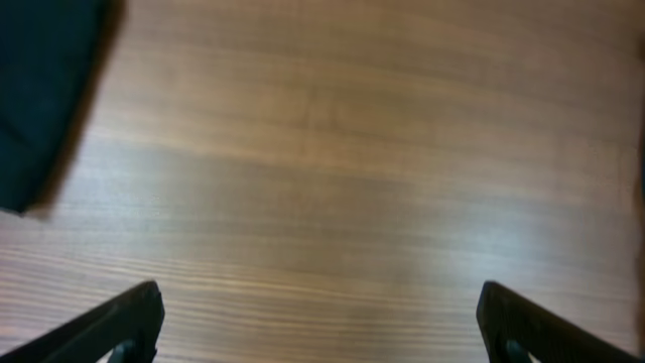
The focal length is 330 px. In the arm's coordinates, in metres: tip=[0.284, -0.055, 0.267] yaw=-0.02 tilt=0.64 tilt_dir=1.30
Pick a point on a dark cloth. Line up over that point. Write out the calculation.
Dark cloth: pixel (50, 28)
Where the gripper would land: (276, 251)
Gap right in the image ~ -0.235 m
Gap up in the image ~ 0.221 m
Image right, in the arm's axes = (cos(yaw), sin(yaw)) = (cos(-0.02), sin(-0.02)) = (1.000, -0.020)
Image up, in the arm's axes = (-sin(yaw), cos(yaw)) = (0.020, 1.000)
Move = gap right * image right + gap up * image up = -0.235 * (1.000, -0.020) + 0.221 * (0.020, 1.000) = (-0.231, 0.226) m
Target = tip + move = (0.284, -0.055) + (-0.231, 0.226) = (0.053, 0.171) m
Length of the move = sqrt((-0.231)**2 + 0.226**2) = 0.323 m
Already lined up (within 0.02 m)? 0.323 >= 0.02, so no
